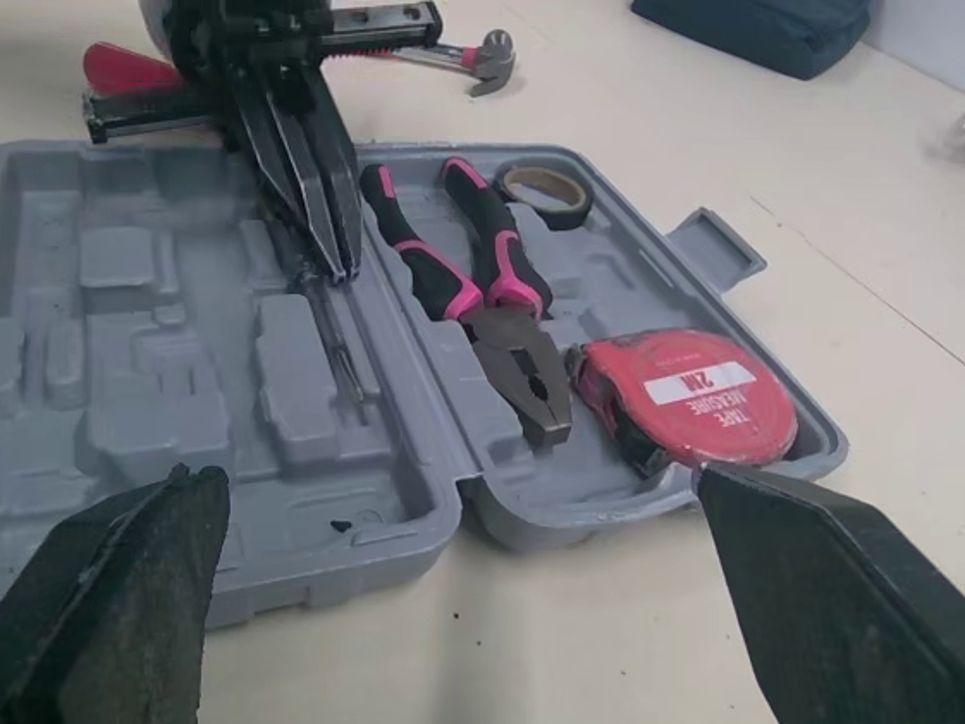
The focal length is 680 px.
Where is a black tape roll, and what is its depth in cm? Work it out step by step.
Pixel: (547, 190)
Endpoints: (502, 169), (586, 217)
Apparent span = √((586 − 502)² + (217 − 169)²) = 97 px
True span ≈ 4.4 cm
Distance from the camera = focal length × true span ÷ apparent span = 680 × 4.4 ÷ 97 = 30.8 cm
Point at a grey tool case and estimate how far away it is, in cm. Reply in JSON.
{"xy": [131, 339], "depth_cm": 19.7}
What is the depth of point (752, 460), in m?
0.190
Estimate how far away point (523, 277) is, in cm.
23.3
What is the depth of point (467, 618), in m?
0.161
